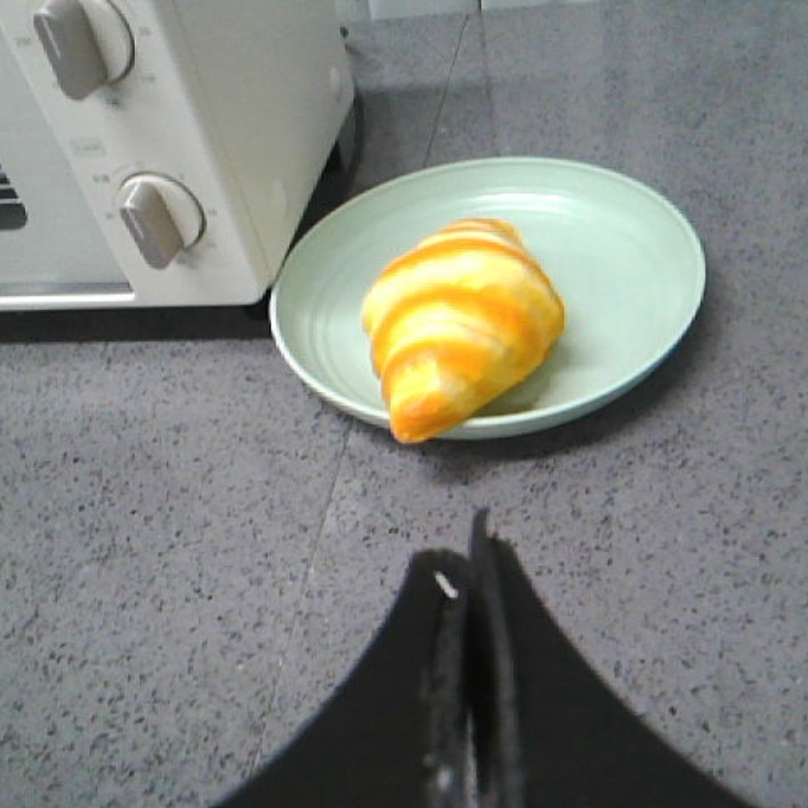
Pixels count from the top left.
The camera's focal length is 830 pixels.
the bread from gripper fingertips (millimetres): 200
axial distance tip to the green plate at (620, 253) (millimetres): 305
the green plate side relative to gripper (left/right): right
